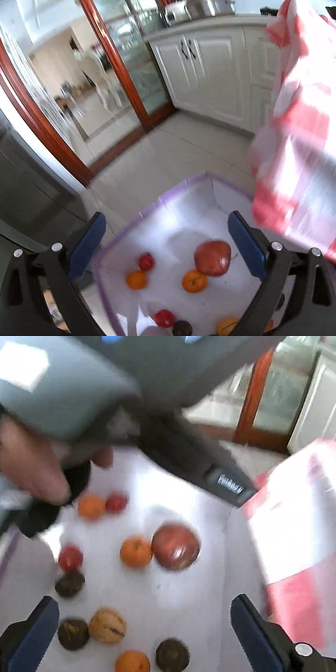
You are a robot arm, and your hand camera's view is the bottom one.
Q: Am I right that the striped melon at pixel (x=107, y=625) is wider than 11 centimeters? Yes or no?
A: No
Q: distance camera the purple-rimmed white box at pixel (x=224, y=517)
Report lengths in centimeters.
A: 36.9 centimeters
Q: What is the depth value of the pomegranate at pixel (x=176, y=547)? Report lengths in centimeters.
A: 32.1 centimeters
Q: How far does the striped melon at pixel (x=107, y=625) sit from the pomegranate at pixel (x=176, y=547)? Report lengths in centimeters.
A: 13.3 centimeters
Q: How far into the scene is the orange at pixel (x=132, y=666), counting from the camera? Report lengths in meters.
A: 0.260 meters
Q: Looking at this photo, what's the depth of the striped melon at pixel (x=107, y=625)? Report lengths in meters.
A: 0.287 meters
